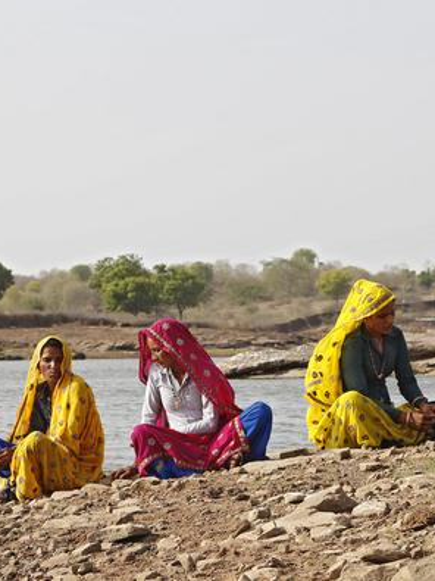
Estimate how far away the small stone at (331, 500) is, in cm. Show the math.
Edge pixels: (302, 500), (356, 504)
Physical span ≈ 26.5 cm
Apparent span = √((356 − 302)² + (504 − 500)²) = 54 px
Focal length ≈ 1440 px
Distance from the camera = focal length × physical span ÷ apparent span = 1440 × 26.5 ÷ 54 = 706.7 cm
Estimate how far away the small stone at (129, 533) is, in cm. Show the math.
Edge pixels: (101, 537), (151, 530)
Physical span ≈ 25.7 cm
Apparent span = √((151 − 101)² + (537 − 530)²) = 50 px
Distance from the camera = focal length × physical span ÷ apparent span = 1440 × 25.7 ÷ 50 = 740.2 cm
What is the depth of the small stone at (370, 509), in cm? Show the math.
Edge pixels: (352, 509), (390, 507)
Physical span ≈ 18.1 cm
Apparent span = √((390 − 352)² + (509 − 507)²) = 38 px
Distance from the camera = focal length × physical span ÷ apparent span = 1440 × 18.1 ÷ 38 = 685.9 cm
